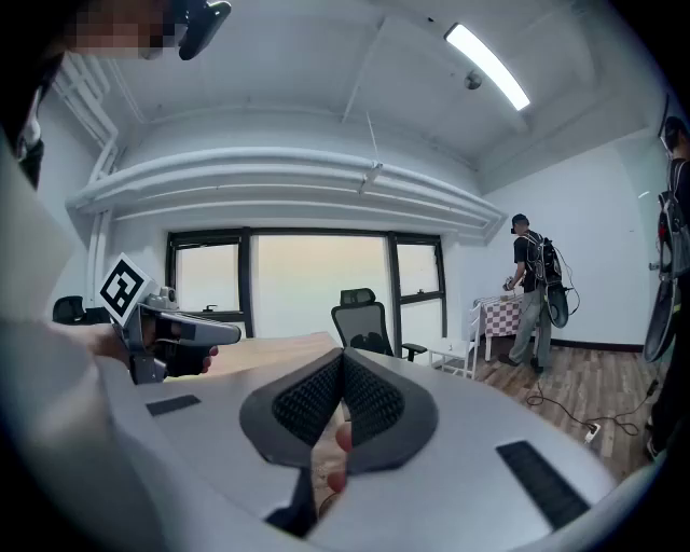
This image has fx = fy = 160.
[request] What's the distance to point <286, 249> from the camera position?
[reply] 1589 mm from the camera.
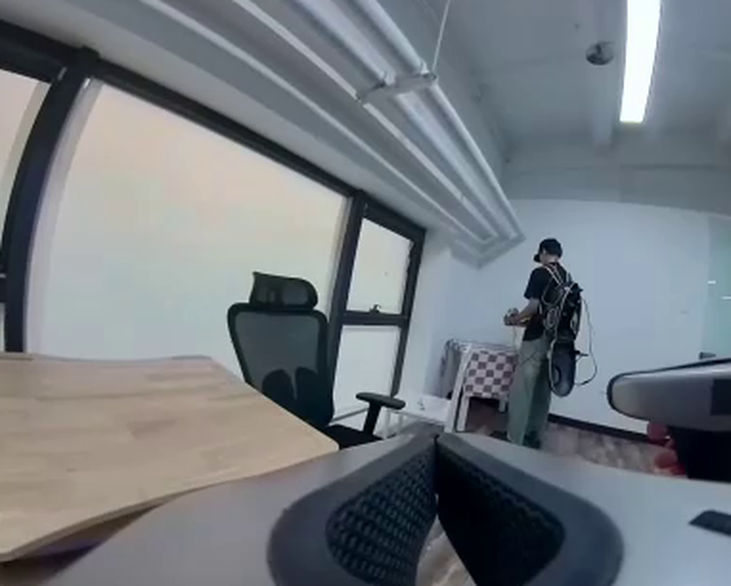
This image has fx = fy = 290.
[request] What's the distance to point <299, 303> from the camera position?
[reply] 1368 mm from the camera.
